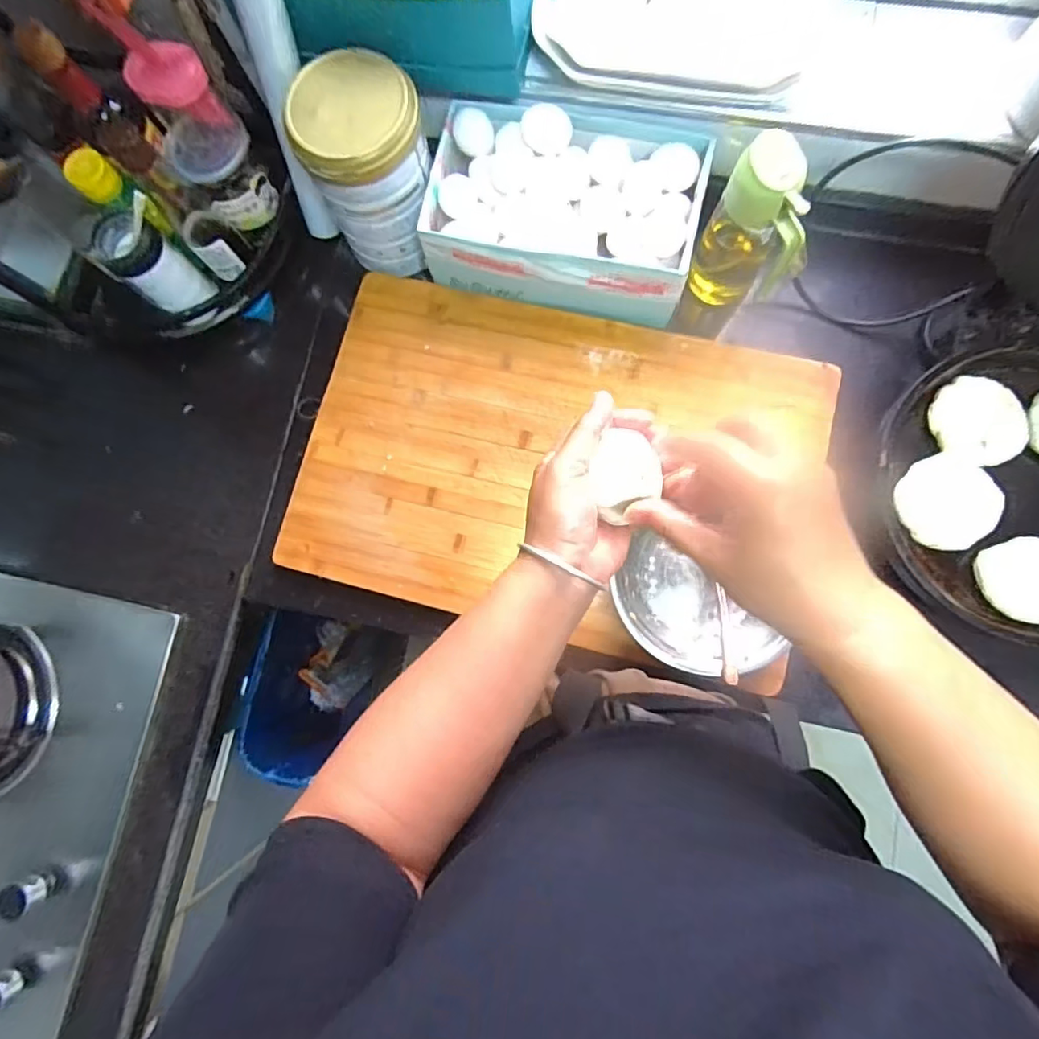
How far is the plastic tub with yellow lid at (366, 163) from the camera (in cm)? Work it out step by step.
Endpoints: (347, 48), (391, 275)
Real span ≈ 24.3 cm
Span in pixels = √((391 - 347)² + (275 - 48)²) = 231 px
Focal length ≈ 560 px
Depth = focal length · real span / span in pixels = 560 · 24.3 / 231 = 58.9 cm
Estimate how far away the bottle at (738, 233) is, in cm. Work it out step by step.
Endpoints: (792, 134), (693, 336)
Real span ≈ 23.2 cm
Span in pixels = √((792 - 693)² + (336 - 134)²) = 225 px
Depth = focal length · real span / span in pixels = 560 · 23.2 / 225 = 57.7 cm
